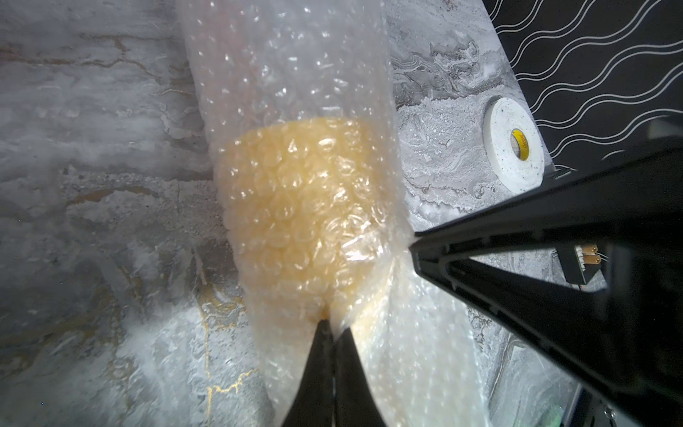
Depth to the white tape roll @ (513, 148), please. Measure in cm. 32.5 centimeters, roughly.
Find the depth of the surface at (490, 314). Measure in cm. 10.3 centimeters or so.
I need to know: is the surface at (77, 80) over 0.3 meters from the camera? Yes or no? No
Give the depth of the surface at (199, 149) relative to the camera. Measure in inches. About 6.0 inches.
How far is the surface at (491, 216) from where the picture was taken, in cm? Depth: 8.7 centimeters.
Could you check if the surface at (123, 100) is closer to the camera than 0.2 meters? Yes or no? Yes
